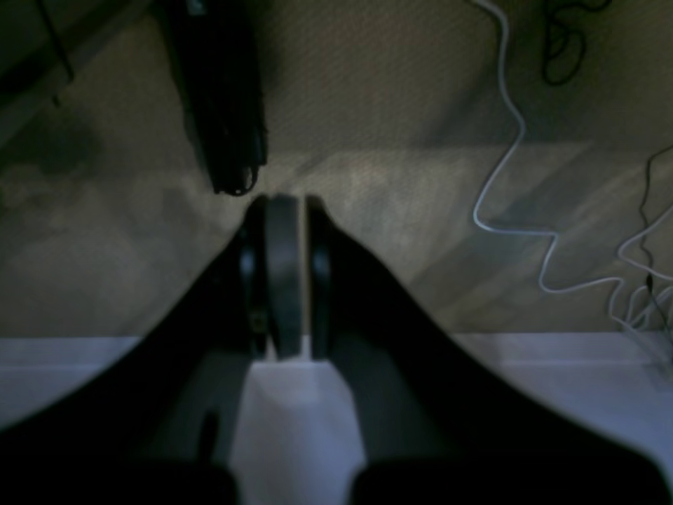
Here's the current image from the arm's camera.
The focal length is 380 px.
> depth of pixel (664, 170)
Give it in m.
About 0.763 m from the camera.
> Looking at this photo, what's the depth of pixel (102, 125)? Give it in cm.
Somewhere near 59.6 cm.
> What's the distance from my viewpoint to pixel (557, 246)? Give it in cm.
Close to 87.7 cm.
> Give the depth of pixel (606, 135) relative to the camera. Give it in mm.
700 mm.
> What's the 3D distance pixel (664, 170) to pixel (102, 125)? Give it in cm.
About 100.0 cm, straight-line.
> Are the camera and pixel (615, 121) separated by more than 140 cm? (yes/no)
no
